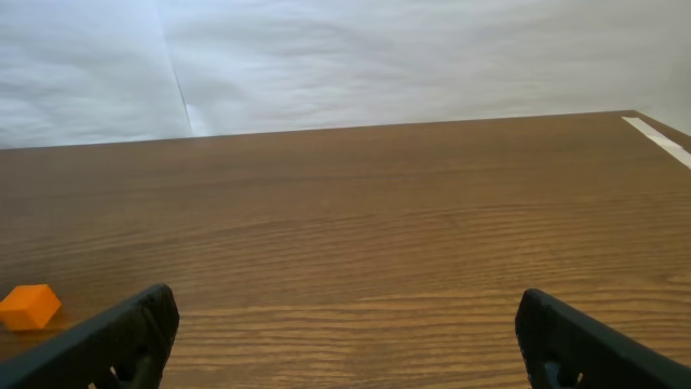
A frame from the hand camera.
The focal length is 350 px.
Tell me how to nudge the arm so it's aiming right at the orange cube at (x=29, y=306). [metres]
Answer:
left 0.262 m, down 0.142 m
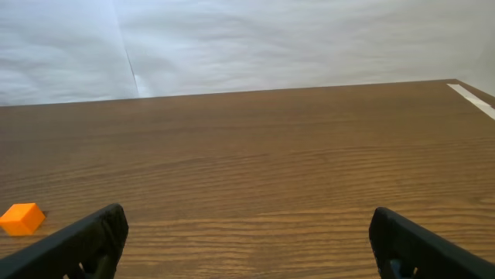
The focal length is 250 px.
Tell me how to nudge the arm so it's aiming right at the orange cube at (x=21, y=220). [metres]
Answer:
left 0.261 m, down 0.142 m
